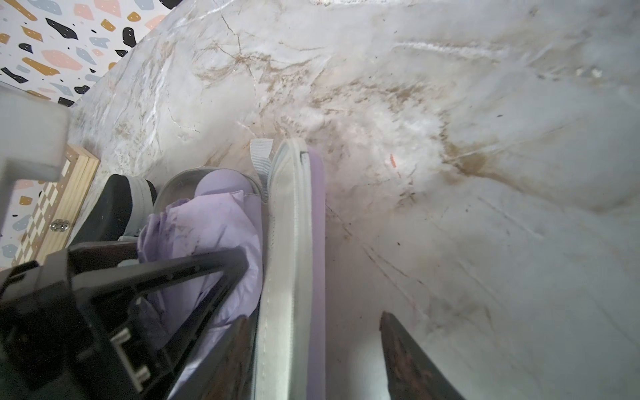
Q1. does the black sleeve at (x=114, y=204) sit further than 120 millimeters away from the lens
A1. yep

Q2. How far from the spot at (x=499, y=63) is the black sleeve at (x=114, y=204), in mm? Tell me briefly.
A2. They're about 344 millimeters apart.

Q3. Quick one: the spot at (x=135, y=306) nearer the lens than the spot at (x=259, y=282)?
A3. yep

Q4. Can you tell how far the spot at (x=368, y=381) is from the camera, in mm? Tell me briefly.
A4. Depth: 126 millimeters.

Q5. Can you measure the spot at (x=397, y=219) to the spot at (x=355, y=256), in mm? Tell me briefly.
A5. Somewhere around 34 millimeters.

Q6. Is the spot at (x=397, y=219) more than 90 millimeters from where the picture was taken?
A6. yep

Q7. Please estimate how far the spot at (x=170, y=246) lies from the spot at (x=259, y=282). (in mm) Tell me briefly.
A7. Roughly 55 millimeters.

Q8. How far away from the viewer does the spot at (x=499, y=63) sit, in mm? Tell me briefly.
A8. Looks like 129 millimeters.

